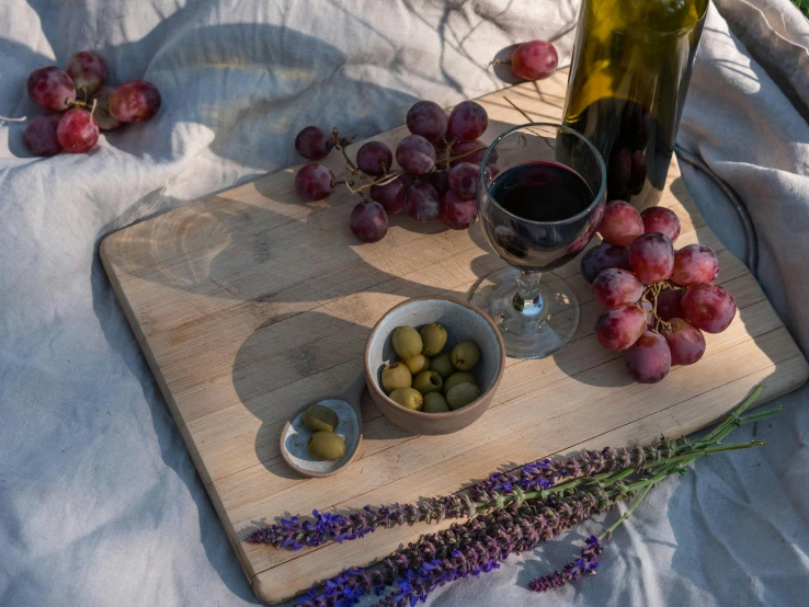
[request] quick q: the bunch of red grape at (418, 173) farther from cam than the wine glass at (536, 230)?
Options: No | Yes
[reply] Yes
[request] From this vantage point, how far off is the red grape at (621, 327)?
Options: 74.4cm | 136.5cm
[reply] 74.4cm
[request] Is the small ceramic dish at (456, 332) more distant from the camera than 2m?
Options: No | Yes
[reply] No
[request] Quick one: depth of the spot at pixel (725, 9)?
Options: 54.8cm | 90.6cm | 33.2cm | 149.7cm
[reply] 90.6cm
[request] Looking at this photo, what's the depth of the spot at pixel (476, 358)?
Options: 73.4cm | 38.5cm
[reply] 73.4cm
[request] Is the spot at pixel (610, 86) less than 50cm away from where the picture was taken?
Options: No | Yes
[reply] No
